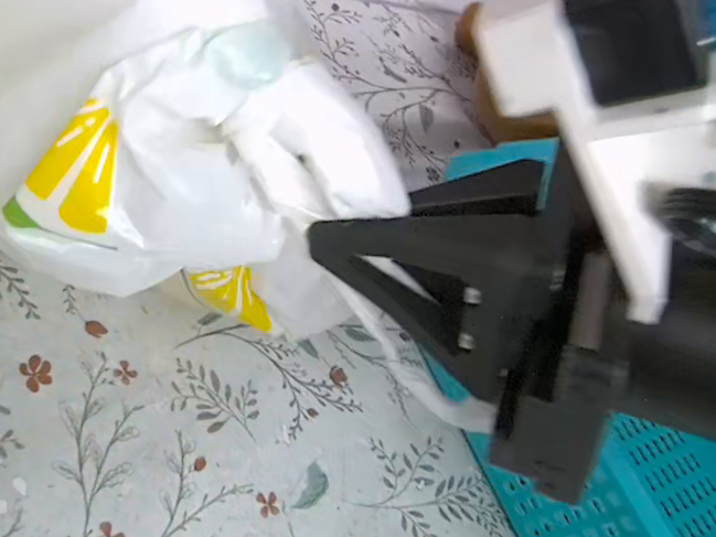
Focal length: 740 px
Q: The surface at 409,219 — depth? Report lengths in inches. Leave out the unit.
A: 9.9
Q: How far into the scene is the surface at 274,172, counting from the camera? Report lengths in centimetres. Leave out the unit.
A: 24.4
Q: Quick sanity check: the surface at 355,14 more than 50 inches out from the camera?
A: No.
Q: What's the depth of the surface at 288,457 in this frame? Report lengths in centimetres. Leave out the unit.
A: 39.5
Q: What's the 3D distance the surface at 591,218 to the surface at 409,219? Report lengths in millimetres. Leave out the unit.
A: 53
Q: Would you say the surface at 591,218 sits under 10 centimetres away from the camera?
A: No.
